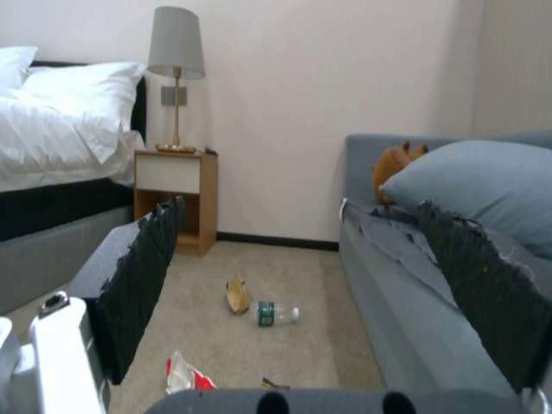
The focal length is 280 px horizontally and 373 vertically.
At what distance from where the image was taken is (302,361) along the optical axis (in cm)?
85.2

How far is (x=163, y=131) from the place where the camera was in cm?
188.9

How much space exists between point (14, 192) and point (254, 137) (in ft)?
3.976

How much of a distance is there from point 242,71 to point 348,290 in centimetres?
122.0

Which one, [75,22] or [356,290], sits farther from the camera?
[75,22]

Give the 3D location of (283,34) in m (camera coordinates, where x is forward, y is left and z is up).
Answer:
(1.776, -0.050, 0.833)

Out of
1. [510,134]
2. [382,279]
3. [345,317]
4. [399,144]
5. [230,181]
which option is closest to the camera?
[382,279]

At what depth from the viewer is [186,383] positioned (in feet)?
2.235

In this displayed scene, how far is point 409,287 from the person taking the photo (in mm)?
574

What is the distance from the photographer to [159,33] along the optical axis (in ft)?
4.944

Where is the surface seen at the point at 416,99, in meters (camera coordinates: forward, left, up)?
(1.742, -0.881, 0.514)

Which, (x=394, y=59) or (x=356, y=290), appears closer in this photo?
(x=356, y=290)

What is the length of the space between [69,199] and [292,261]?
1126mm

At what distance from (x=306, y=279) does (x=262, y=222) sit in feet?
1.869

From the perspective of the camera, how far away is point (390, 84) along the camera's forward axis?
1747 millimetres

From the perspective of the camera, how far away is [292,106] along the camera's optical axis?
1.816 metres

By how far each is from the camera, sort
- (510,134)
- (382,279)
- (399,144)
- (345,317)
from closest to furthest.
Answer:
(382,279)
(345,317)
(510,134)
(399,144)

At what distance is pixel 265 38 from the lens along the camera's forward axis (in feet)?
5.864

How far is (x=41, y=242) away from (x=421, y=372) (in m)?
1.289

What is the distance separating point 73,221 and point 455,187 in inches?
58.61

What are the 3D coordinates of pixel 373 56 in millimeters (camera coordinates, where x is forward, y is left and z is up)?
(1741, -610, 718)

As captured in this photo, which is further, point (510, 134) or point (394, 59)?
point (394, 59)

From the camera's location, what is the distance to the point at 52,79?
65.72 inches
